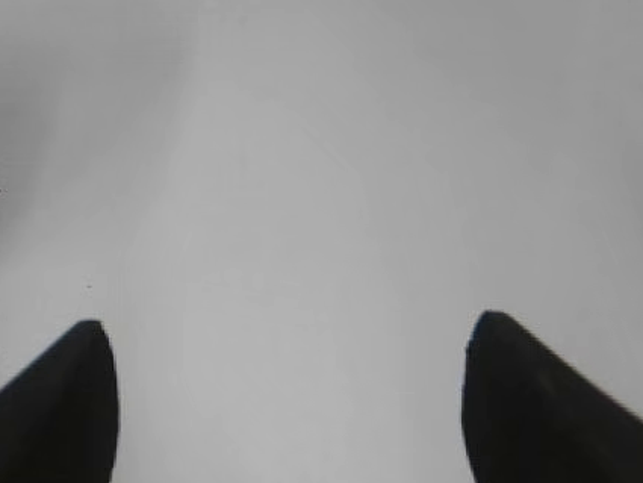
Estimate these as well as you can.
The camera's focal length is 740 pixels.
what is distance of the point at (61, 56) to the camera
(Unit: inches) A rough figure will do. 19
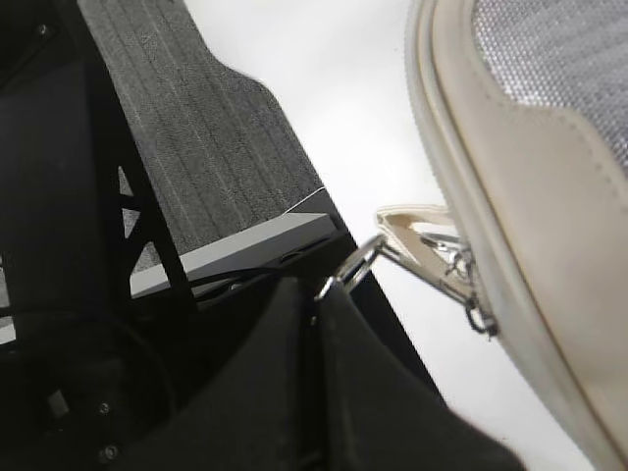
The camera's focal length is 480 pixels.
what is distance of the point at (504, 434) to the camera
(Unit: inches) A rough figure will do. 9
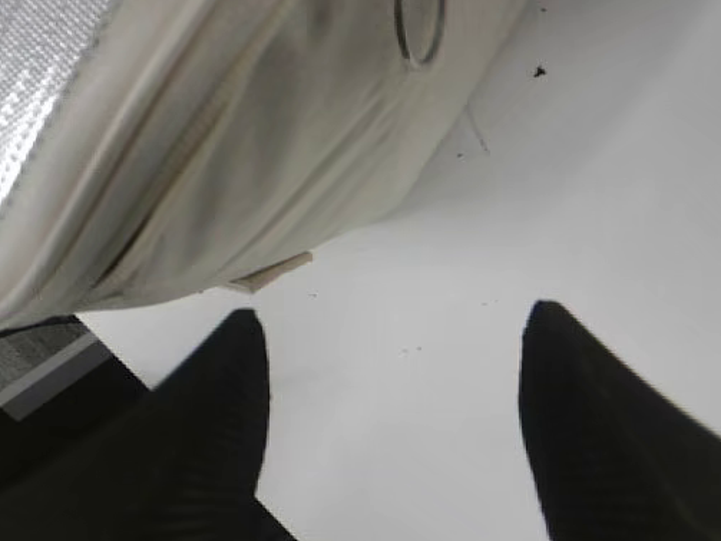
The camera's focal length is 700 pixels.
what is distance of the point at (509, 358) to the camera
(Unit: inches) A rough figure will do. 9
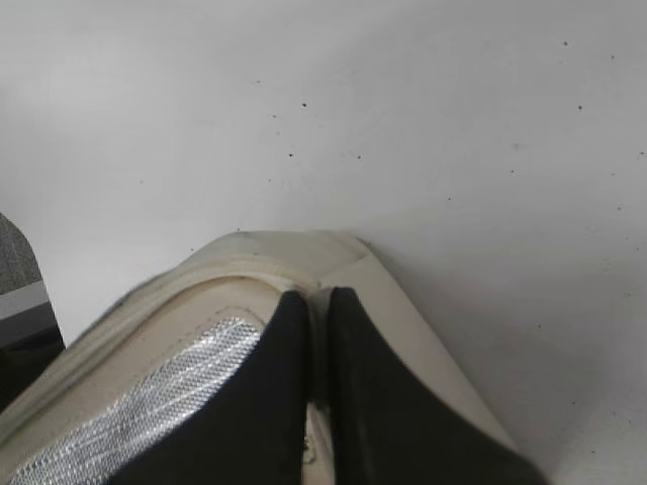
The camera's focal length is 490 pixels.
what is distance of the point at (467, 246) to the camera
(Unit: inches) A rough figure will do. 9
